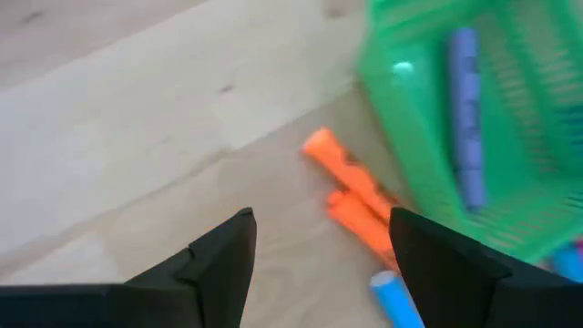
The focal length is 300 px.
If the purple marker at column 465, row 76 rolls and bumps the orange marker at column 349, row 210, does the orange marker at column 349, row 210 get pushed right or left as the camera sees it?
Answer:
left
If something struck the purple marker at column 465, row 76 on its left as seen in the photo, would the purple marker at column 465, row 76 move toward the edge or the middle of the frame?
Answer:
the edge
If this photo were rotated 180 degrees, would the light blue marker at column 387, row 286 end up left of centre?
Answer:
yes
